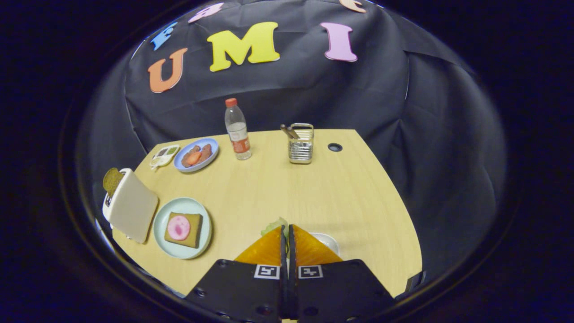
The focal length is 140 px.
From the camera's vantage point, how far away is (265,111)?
0.671 metres

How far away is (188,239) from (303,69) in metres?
0.820

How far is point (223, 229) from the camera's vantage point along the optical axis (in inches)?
10.76

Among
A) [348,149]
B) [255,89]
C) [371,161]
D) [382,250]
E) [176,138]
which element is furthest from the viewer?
[176,138]

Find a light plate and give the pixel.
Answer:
[161, 217]

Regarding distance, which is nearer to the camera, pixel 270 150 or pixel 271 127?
pixel 270 150

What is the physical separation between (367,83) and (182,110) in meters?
1.026

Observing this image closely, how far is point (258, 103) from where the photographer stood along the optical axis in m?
0.641

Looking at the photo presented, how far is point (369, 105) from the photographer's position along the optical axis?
2.125 feet

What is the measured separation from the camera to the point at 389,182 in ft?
1.245

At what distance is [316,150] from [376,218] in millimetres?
326

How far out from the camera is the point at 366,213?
0.305 metres

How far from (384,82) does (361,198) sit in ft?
2.339

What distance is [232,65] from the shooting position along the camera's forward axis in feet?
1.590

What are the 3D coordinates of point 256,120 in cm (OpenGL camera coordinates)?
(-17.8, 26.1, -70.0)

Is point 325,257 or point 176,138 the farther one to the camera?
point 176,138

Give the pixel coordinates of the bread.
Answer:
[184,229]

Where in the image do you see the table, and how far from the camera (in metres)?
(313, 192), 0.369 metres

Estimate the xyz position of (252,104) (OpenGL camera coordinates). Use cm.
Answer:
(-19.3, 33.9, -64.1)

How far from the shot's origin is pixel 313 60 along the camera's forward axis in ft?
1.612
